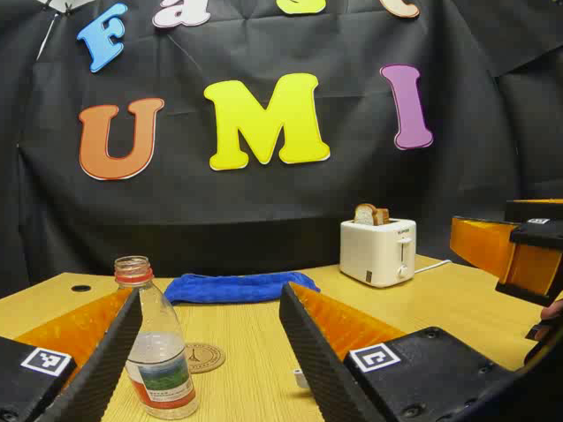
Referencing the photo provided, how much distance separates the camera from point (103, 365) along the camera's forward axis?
0.073 metres

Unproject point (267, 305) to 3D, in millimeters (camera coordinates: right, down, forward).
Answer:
(-19, 213, 536)

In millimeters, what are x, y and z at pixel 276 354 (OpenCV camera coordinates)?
(6, 229, 352)

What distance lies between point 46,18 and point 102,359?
1.473m

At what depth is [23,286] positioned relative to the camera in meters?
0.595

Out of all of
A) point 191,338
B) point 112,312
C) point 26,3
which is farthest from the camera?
point 26,3

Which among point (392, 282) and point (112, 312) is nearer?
point (112, 312)

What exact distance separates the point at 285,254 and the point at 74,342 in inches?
27.39

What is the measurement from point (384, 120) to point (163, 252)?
0.756 metres

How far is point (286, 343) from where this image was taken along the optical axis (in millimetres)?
384

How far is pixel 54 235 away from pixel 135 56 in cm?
74.3

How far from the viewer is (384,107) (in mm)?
757

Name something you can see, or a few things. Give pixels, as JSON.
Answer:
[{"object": "water bottle", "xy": [156, 345]}]

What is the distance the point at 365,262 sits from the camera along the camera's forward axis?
0.595 meters

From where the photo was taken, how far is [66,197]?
0.671m

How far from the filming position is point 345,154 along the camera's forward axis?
2.499ft

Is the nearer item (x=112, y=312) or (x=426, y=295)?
(x=112, y=312)

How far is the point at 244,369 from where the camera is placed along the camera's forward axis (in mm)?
310
